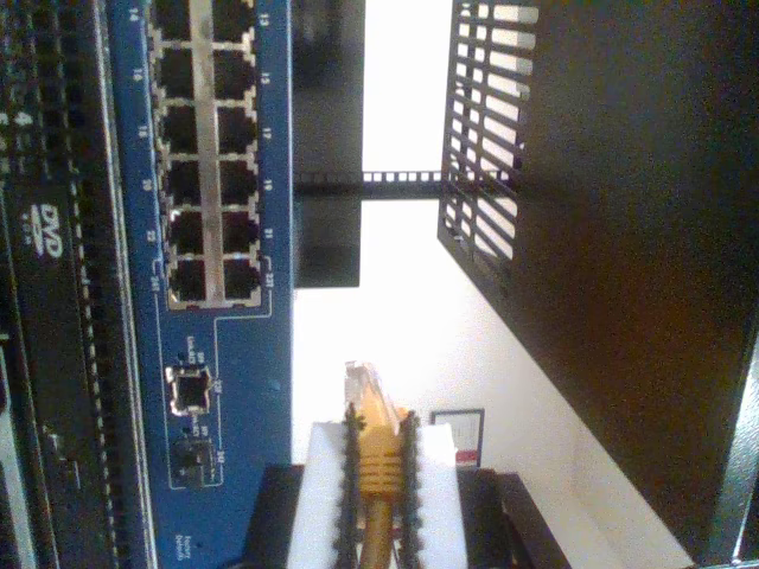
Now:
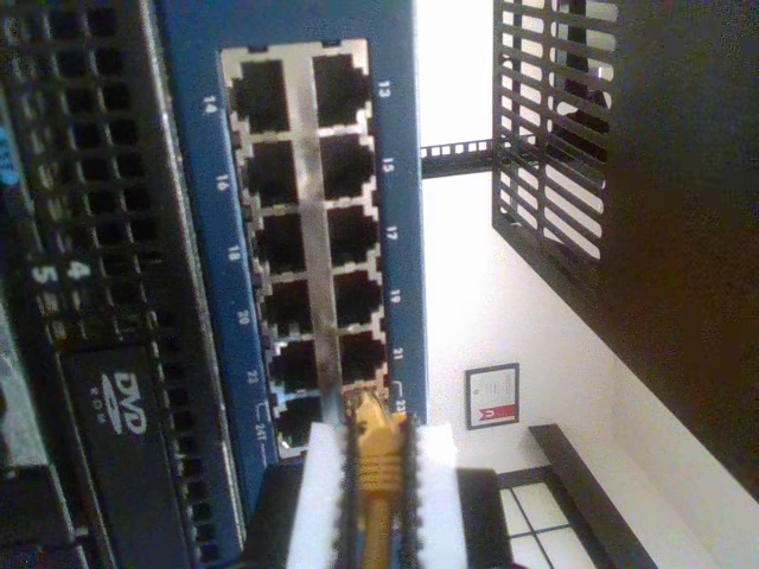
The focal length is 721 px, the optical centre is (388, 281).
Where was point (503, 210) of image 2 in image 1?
[448, 224]
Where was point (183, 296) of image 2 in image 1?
[98, 151]
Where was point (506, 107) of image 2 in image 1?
[457, 129]
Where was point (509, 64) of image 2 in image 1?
[461, 92]
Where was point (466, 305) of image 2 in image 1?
[437, 346]
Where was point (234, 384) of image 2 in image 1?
[136, 239]
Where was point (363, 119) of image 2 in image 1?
[247, 40]
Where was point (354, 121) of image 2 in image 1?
[240, 40]
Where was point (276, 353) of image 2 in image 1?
[171, 219]
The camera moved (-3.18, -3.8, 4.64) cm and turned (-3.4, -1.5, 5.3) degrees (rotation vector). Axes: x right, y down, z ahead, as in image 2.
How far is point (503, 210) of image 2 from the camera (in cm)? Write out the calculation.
Match in image 1: (448, 224)
Lens distortion: small
Corrected for the turn = (448, 224) rotated by (3.4, 1.5, -5.3) degrees = (460, 174)
Disparity in x = 460 − 503 = -43 px
Pixels from centre = 460 − 388 = 72 px
Depth = (focal length × move right − pixels from centre × move ahead) / disparity = (721 × (-3.18) − 72 × 4.64) / (-43) = (-2292.78 − 334.08) / (-43) = -2626.86 / (-43) = 61.1 cm
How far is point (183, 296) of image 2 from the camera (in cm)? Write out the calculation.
Match in image 1: (98, 151)
Lens distortion: small
Corrected for the turn = (98, 151) rotated by (3.4, 1.5, -5.3) degrees = (104, 135)
Disparity in y = 135 − 296 = -161 px
Pixels from centre = 135 − 281 = -146 px
Depth = (focal length × move down − pixels from centre × move ahead) / disparity = (721 × (-3.8) − (-146) × 4.64) / (-161) = (-2739.8 − (-677.44)) / (-161) = -2062.36 / (-161) = 12.8 cm
